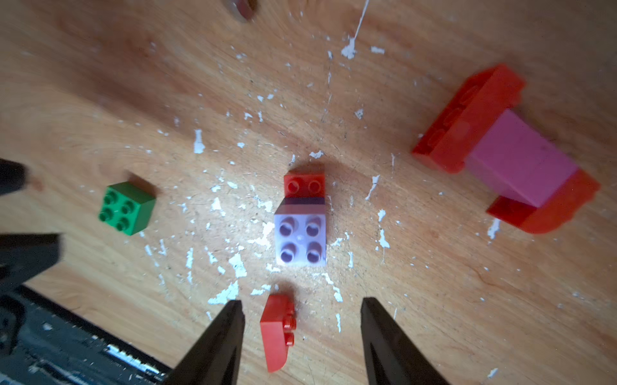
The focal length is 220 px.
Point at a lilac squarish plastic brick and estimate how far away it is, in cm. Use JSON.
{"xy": [515, 161], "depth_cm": 13.7}
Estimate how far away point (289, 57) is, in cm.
16.7
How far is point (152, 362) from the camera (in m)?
0.246
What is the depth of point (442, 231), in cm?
18.1
